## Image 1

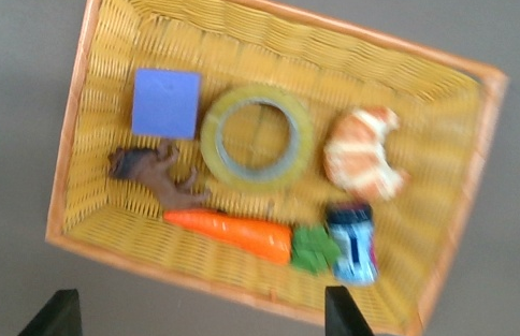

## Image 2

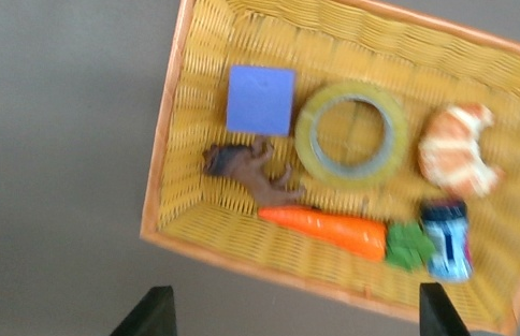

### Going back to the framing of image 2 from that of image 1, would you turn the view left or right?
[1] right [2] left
[2] left

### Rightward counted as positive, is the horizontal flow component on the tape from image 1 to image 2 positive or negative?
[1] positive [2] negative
[1] positive

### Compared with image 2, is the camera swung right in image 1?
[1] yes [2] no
[1] yes

